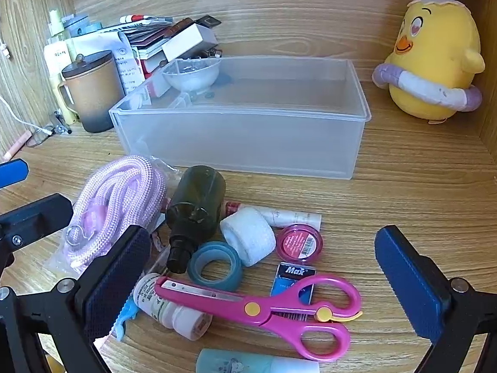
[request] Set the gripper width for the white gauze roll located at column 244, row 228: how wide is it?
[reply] Roughly 1.2 inches.
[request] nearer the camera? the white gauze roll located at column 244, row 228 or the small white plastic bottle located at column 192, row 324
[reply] Closer: the small white plastic bottle
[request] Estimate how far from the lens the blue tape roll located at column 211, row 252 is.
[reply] Around 7.2 inches.
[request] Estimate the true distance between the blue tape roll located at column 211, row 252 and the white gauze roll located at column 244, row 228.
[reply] I get 1.4 inches.
